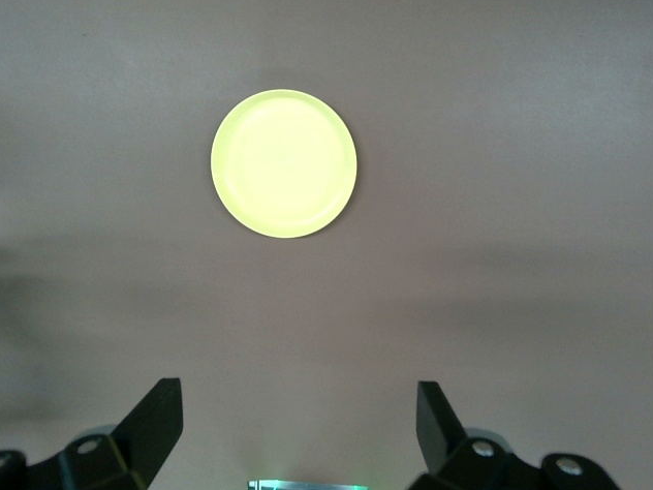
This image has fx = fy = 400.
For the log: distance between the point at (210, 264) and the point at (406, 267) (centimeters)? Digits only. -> 26.9
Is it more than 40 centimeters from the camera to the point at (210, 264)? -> yes
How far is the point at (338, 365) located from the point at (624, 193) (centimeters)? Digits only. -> 44.7
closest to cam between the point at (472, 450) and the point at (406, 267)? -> point at (472, 450)
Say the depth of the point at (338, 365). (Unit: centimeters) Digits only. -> 58.3
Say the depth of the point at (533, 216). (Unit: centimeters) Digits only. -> 52.0
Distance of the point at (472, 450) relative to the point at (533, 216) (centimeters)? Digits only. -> 48.6
